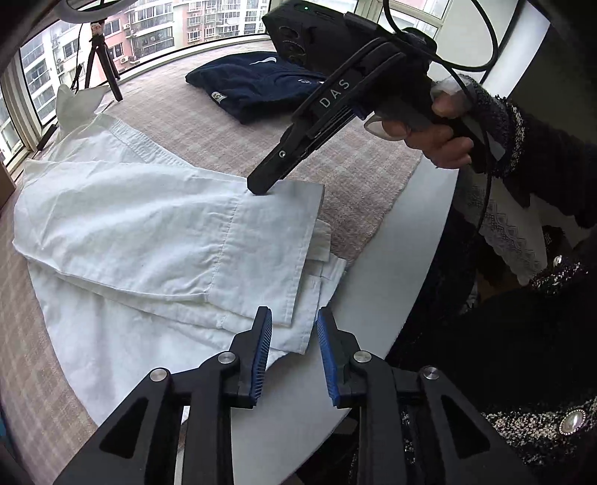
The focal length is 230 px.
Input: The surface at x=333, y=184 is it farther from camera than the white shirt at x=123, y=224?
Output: Yes.
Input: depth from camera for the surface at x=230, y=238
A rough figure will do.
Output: Close to 18 centimeters.
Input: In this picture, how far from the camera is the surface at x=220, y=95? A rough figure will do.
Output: Approximately 28 centimeters.
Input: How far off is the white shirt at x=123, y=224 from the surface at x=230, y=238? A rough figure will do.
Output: I'd say 11 centimeters.
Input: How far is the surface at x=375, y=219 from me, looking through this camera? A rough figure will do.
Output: About 23 centimeters from the camera.
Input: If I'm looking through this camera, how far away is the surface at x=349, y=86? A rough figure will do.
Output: I'd say 11 centimeters.
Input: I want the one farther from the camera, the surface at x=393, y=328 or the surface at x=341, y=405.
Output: I'd go with the surface at x=393, y=328.
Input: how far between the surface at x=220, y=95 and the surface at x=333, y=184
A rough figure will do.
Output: 23 centimeters or so.
